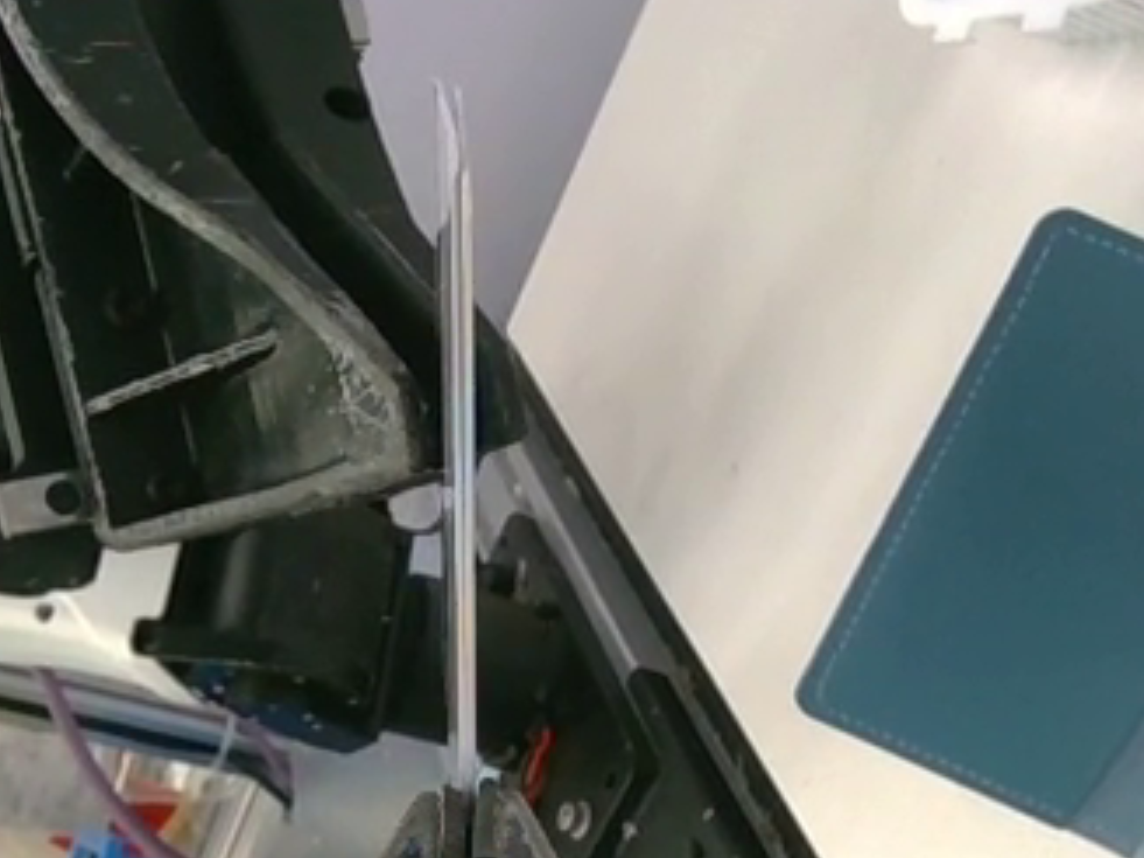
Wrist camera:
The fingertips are 166 millimeters off the table.
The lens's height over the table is 221 millimeters.
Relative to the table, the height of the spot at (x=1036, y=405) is 63 millimeters.
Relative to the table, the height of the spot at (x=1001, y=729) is 40 millimeters.
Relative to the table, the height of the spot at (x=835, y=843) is 0 millimeters.
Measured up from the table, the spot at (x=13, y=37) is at 237 millimeters.
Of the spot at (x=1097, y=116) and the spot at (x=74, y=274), the spot at (x=74, y=274) is higher.
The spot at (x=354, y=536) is 104 millimeters above the table.
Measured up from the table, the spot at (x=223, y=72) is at 205 millimeters.
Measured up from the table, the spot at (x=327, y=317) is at 187 millimeters.
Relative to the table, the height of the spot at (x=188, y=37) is 211 millimeters.
